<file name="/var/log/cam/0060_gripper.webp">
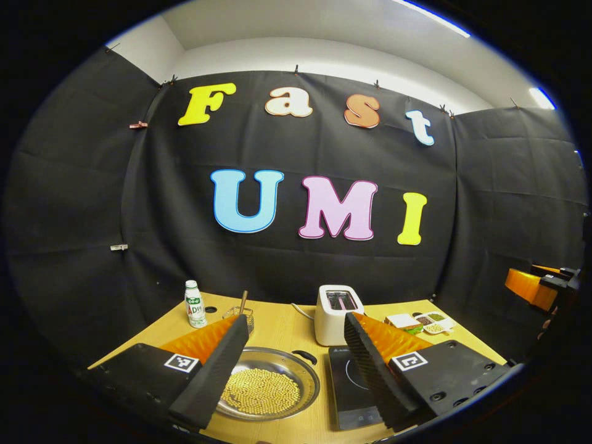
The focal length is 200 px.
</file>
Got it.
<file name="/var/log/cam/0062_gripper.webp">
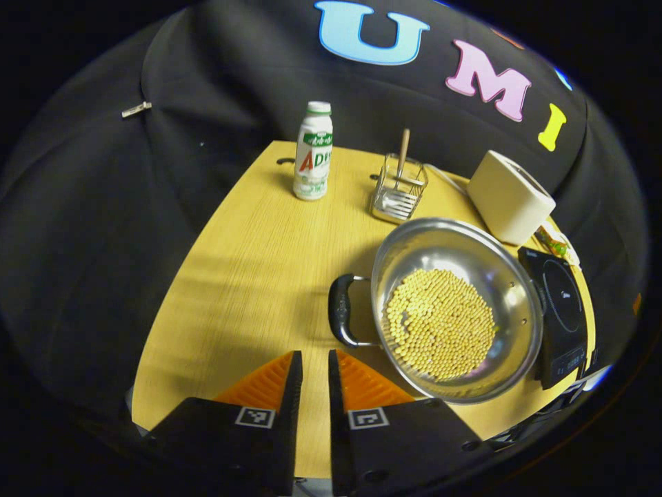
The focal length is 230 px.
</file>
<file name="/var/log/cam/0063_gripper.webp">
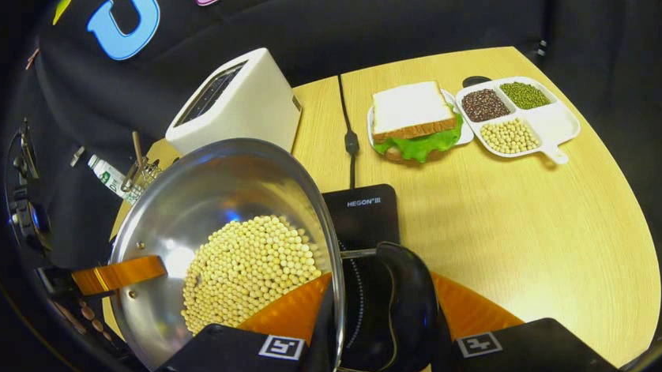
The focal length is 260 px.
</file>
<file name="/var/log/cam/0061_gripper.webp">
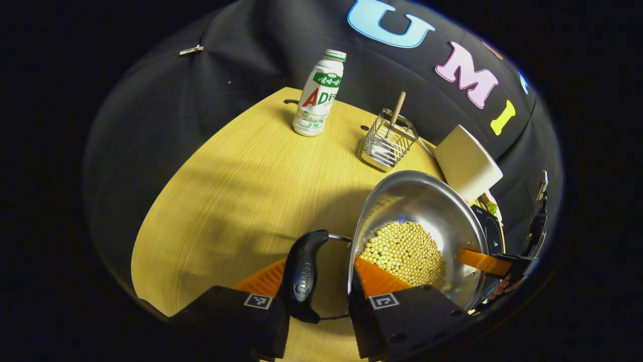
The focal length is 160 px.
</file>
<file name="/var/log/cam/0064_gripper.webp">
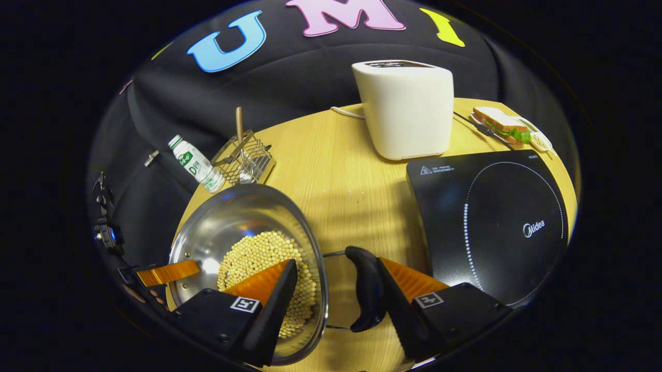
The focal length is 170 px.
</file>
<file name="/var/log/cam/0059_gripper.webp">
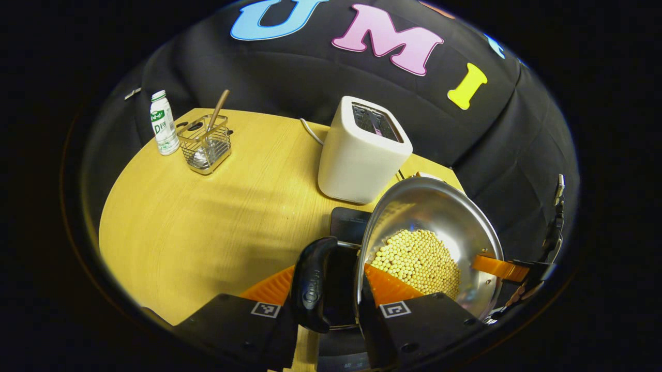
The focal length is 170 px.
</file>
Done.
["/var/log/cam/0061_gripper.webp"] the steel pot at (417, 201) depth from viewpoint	0.223 m
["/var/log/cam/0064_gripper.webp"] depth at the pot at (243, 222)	0.219 m
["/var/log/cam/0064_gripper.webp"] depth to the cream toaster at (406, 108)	0.164 m
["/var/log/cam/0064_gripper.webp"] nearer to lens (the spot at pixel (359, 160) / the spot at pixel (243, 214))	The spot at pixel (243, 214)
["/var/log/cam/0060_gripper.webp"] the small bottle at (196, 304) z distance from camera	0.527 m
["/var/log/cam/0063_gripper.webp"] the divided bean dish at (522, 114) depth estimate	0.247 m
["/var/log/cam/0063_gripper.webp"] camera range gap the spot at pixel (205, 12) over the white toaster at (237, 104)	0.161 m
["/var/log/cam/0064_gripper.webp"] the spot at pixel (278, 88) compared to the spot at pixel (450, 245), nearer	The spot at pixel (450, 245)
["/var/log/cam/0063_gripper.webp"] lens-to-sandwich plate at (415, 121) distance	0.277 m
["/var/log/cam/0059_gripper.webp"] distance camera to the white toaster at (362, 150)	0.226 m
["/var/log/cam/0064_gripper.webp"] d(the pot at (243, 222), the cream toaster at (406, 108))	0.283 m
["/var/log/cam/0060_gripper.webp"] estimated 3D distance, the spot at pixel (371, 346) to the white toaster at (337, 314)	0.448 m
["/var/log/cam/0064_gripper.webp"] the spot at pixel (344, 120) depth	0.383 m
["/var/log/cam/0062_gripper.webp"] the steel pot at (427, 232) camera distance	0.292 m
